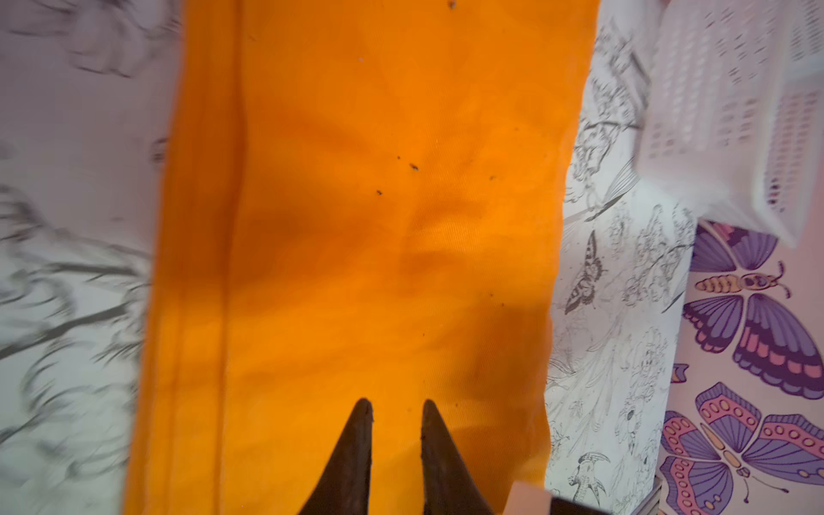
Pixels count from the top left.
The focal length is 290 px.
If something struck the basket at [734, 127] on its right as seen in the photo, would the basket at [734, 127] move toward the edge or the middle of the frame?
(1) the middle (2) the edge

1

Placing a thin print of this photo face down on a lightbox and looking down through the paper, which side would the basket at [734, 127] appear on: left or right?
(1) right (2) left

2

